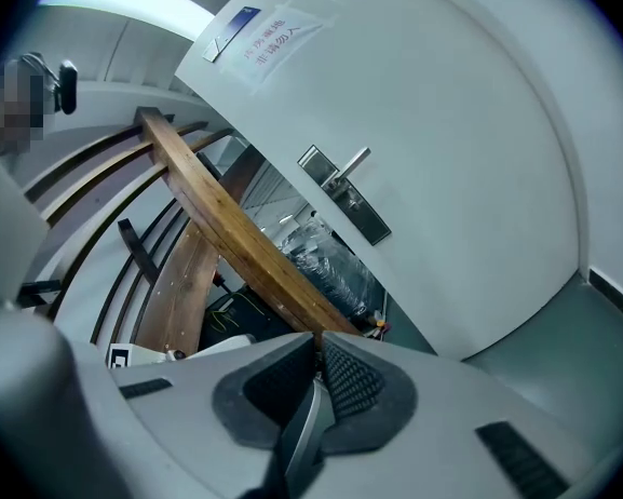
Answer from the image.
The range from the camera to the spot at pixel (368, 287) is 1.4 metres.
Relative to the camera, the spot at pixel (332, 279) sits at a depth of 1.2 metres.
The 3D distance between the spot at pixel (455, 239) and the spot at pixel (270, 228) comes to 4.1 metres.
The camera depth at the spot at pixel (270, 228) is 4.2 metres.
The actual distance between the spot at pixel (370, 321) and the spot at pixel (187, 154) is close to 1.7 metres.
